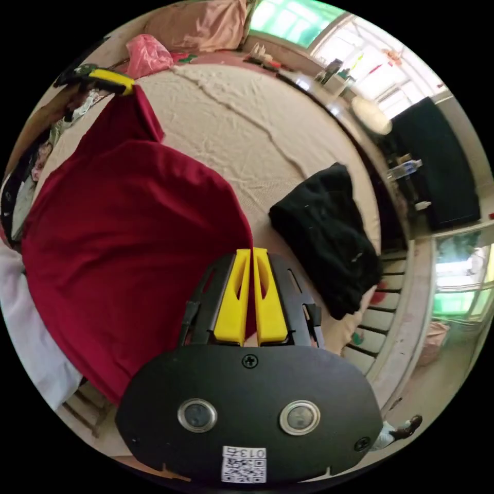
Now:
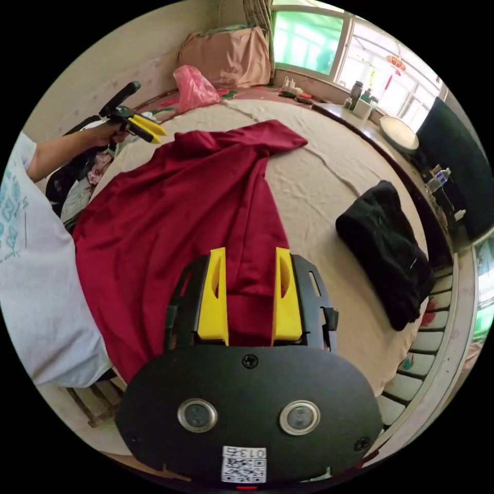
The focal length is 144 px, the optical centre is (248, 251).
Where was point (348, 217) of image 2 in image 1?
[281, 209]
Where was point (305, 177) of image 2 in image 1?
[242, 156]
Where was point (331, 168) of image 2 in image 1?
[278, 145]
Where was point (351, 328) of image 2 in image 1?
hidden
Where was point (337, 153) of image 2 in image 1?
[290, 128]
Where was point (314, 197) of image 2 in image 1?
[249, 180]
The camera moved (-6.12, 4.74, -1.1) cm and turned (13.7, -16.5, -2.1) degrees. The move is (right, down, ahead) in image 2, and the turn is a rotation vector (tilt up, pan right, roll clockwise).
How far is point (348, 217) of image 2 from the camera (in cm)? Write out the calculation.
In image 1: (281, 209)
Lens distortion: too large to triangulate
Depth ~ 21.9 cm
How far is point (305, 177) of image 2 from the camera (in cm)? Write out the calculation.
In image 1: (242, 156)
Lens distortion: too large to triangulate
Depth ~ 30.0 cm
